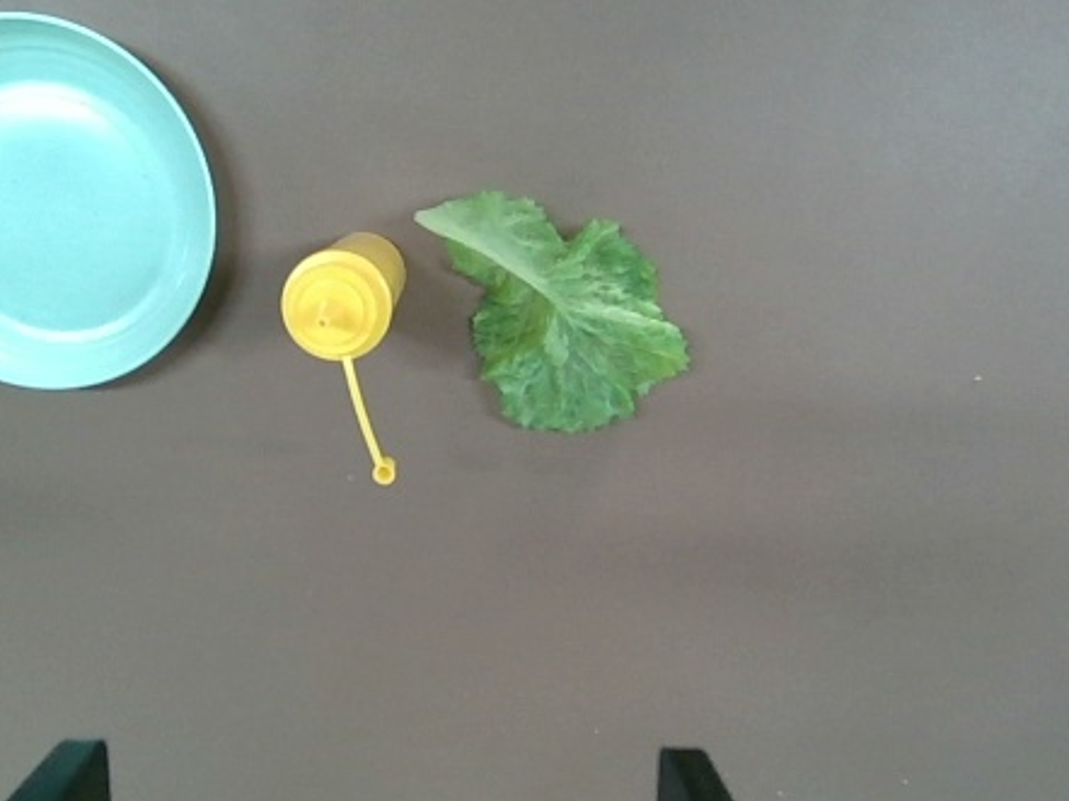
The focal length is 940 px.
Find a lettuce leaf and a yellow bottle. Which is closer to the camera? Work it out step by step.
Lettuce leaf: pixel (574, 337), depth ≈ 52.9 cm
Yellow bottle: pixel (342, 291), depth ≈ 39.0 cm
Compare the depths: 39.0 < 52.9
Closer: yellow bottle
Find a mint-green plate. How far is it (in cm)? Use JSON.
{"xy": [25, 175], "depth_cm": 52.0}
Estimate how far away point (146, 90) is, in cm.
49.2
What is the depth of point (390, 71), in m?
0.508
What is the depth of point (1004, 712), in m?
0.613
